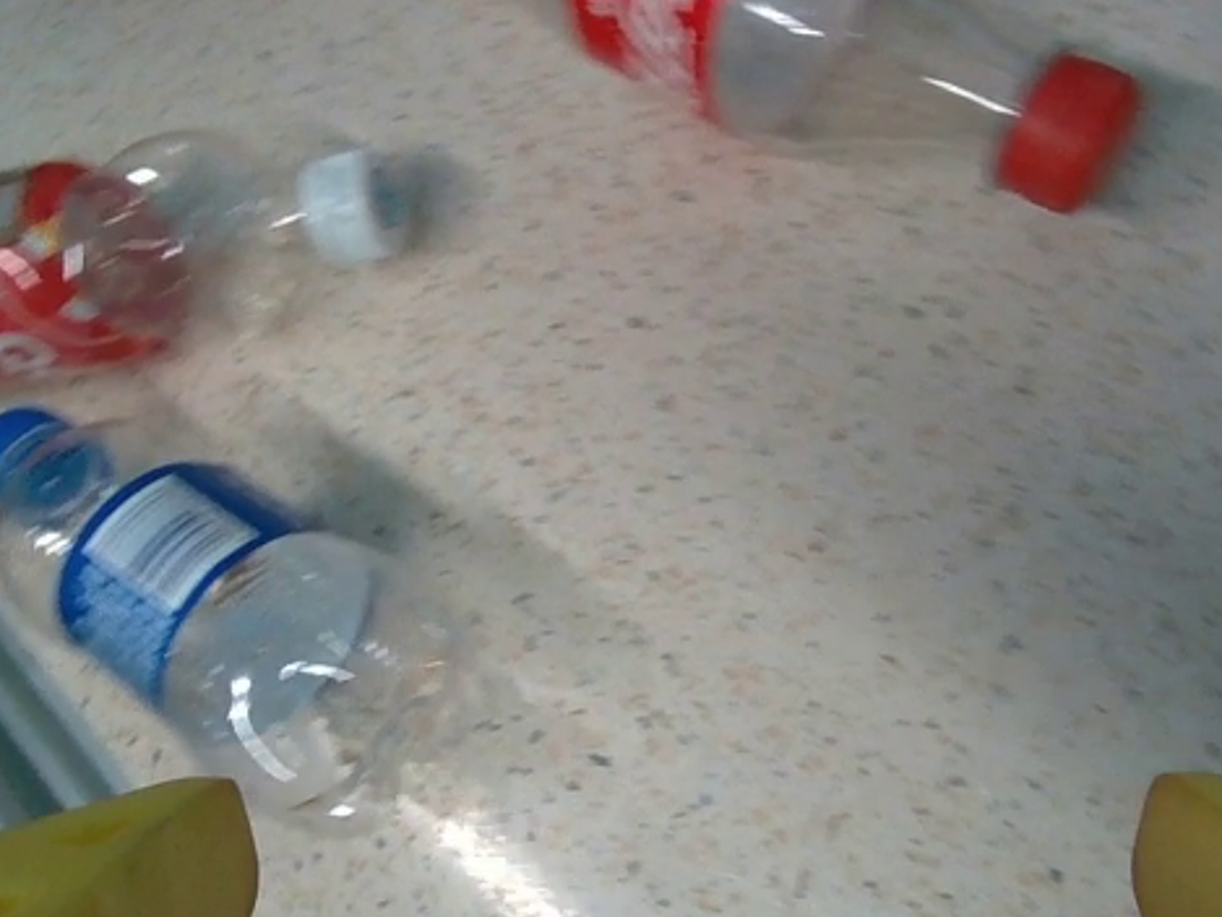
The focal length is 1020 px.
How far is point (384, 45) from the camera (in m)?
0.322
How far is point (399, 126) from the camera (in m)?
0.312
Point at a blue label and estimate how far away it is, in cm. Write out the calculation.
Location: (188, 519)
Endpoints: (89, 649), (239, 476)
Size in the image = sqrt((239 - 89)^2 + (649 - 476)^2) = 229 px
Real size: about 5.1 cm
Depth = focal length * real size / size in the image = 1020 * 5.1 / 229 = 22.7 cm
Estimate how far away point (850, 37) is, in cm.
21.4
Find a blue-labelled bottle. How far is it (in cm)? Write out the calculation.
Location: (269, 634)
Endpoints: (131, 687), (275, 499)
Size in the image = sqrt((275 - 131)^2 + (687 - 499)^2) = 237 px
Real size: about 5.1 cm
Depth = focal length * real size / size in the image = 1020 * 5.1 / 237 = 21.9 cm
